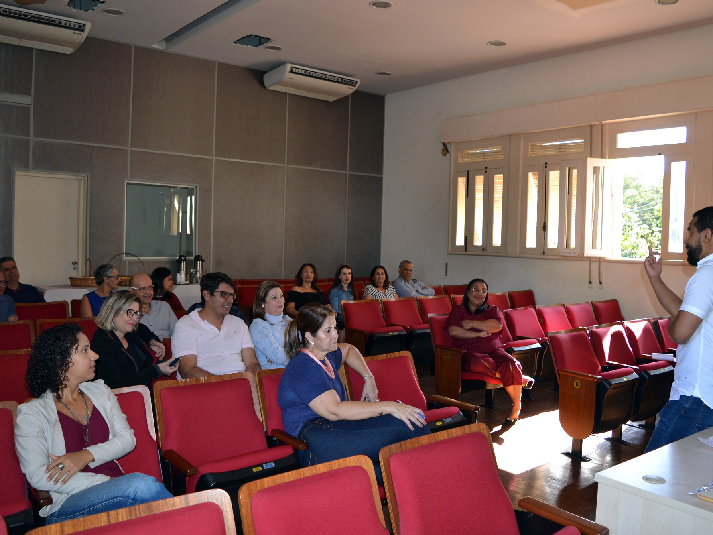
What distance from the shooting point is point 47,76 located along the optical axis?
24.4 feet

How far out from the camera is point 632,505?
6.22 feet

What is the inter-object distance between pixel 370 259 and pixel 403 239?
0.78 meters

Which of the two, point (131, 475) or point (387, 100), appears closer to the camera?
point (131, 475)

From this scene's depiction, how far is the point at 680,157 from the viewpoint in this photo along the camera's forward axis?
7.05 meters

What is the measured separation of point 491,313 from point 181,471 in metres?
3.44

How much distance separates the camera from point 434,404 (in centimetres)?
360

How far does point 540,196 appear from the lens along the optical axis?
8.33 meters

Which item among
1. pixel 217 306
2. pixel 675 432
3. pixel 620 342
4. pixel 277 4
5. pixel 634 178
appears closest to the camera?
pixel 675 432

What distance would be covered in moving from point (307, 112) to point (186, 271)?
3.39m

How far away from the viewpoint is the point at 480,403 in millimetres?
5451

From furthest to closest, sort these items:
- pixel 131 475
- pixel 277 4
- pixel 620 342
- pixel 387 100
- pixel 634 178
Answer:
pixel 387 100 → pixel 634 178 → pixel 277 4 → pixel 620 342 → pixel 131 475

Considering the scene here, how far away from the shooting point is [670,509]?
1820mm

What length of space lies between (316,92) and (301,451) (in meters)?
7.75

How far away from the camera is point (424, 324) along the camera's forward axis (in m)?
6.54

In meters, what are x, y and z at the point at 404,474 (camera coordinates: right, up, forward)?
(0.15, -0.65, 1.83)

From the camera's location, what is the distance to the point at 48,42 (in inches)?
279

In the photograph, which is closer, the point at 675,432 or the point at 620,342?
the point at 675,432

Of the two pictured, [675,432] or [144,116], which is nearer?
[675,432]

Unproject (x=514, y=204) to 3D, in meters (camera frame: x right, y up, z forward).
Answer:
(2.35, 0.93, 8.66)

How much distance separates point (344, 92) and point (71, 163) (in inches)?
172

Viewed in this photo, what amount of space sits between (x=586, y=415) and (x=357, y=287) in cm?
608

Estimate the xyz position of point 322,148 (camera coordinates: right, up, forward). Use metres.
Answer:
(-0.59, 2.08, 10.07)
